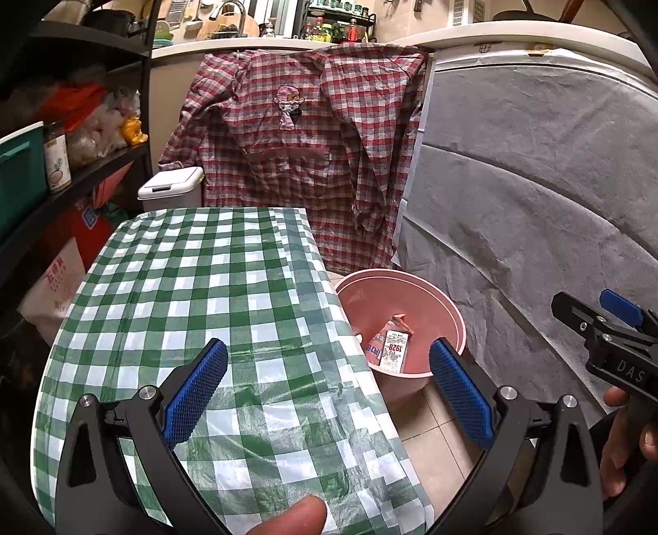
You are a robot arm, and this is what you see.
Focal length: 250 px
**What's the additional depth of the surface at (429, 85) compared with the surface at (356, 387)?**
About 20.2 cm.

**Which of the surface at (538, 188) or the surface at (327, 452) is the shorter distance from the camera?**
The surface at (327, 452).

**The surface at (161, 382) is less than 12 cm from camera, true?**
No.

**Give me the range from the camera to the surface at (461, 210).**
About 43.8 cm.

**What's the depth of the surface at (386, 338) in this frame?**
About 52.7 cm.

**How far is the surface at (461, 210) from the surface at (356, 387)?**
About 37.9 cm.

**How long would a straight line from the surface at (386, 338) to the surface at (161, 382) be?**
About 44.1 cm.

